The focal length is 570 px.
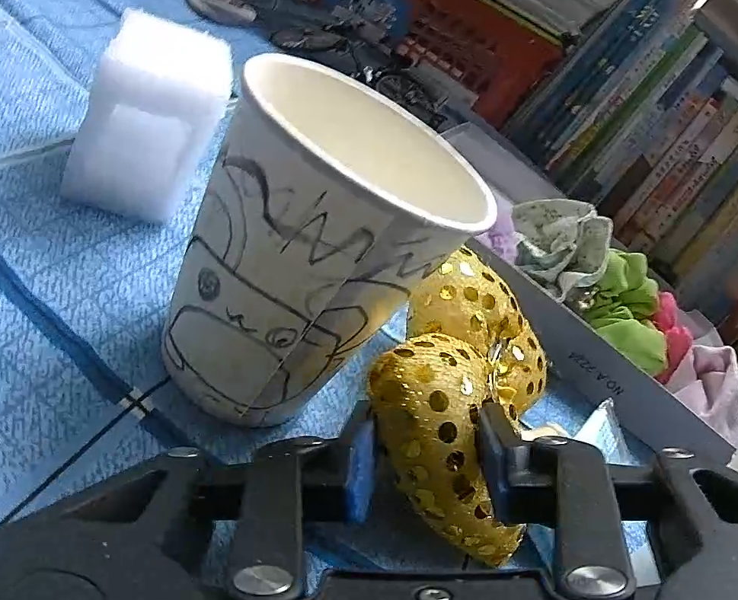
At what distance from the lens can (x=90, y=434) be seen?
13.7 centimetres

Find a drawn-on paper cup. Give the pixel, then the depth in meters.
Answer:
(315,255), 0.128 meters

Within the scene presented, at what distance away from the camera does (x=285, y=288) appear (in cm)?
13.4

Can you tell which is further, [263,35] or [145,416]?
[263,35]

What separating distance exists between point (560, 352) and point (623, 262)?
10.1cm

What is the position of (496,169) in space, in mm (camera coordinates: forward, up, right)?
(480, 114, 111)

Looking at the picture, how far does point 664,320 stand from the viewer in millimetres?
357

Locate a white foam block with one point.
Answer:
[148,133]

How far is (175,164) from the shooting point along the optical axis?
0.192 meters

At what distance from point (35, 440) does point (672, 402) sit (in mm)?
291

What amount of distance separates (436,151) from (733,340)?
0.564 m

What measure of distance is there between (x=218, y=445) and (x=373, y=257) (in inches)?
2.99

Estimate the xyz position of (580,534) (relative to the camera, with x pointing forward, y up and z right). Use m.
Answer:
(0.069, -0.033, 0.028)

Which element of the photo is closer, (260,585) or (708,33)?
(260,585)

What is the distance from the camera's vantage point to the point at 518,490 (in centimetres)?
10.2

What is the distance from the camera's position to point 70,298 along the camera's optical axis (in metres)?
0.163

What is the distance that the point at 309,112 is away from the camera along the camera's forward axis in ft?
0.537

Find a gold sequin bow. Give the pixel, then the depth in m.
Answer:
(452, 408), 0.141 m

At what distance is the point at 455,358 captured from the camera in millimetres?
157

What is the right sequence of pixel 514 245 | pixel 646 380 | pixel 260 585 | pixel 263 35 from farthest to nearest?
pixel 263 35, pixel 514 245, pixel 646 380, pixel 260 585
